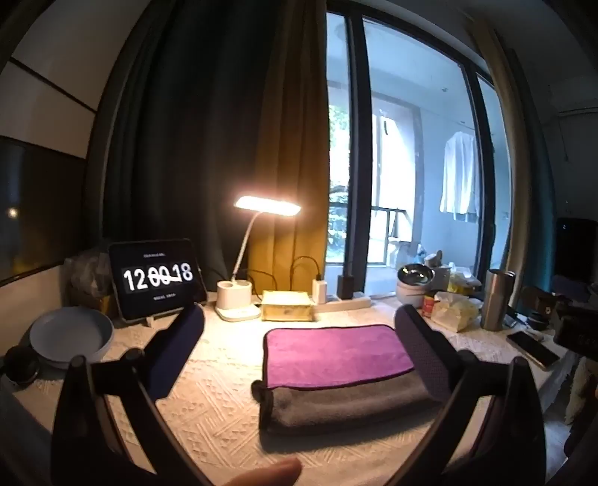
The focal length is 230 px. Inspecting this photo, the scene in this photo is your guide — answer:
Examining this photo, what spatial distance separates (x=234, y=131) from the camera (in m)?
0.577

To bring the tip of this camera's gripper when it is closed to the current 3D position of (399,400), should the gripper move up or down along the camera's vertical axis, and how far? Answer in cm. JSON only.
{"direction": "down", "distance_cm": 17.3}

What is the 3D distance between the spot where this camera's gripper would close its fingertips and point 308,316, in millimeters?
433

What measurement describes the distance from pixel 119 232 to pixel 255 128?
505mm

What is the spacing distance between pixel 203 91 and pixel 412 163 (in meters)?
2.327

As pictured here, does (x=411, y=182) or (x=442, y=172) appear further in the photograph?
(x=411, y=182)

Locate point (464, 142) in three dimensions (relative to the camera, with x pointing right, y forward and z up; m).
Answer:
(1.501, 1.501, 0.897)

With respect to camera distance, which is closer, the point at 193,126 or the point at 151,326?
the point at 151,326

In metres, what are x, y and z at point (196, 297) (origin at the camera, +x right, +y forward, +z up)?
(-0.263, 0.545, -0.142)

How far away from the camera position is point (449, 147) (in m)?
1.696

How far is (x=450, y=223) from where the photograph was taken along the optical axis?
1960 mm

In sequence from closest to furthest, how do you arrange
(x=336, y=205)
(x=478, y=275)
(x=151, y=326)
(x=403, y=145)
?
(x=151, y=326), (x=336, y=205), (x=478, y=275), (x=403, y=145)

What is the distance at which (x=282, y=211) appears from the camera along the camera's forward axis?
51.9cm

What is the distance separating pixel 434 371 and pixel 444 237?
2.520 m

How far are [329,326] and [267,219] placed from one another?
0.324 m

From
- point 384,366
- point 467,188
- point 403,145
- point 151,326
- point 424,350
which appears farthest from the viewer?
point 403,145

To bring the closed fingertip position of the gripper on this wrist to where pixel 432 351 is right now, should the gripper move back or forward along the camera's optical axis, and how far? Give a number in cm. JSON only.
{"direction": "back", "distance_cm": 6.3}

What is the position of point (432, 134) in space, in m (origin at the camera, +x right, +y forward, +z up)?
(1.359, 1.818, 1.082)

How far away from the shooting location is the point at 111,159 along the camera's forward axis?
45.2 centimetres

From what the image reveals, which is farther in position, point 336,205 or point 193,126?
point 336,205

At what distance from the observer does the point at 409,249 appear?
234.2cm

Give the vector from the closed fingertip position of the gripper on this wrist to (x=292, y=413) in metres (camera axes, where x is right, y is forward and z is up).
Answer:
(-0.006, 0.089, -0.171)

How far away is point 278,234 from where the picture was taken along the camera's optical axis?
2.108 ft

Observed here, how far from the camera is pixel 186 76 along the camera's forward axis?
1.621 feet

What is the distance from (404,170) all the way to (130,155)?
243.6 centimetres

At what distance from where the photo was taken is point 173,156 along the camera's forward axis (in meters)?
0.545

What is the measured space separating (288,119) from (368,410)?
0.656 m
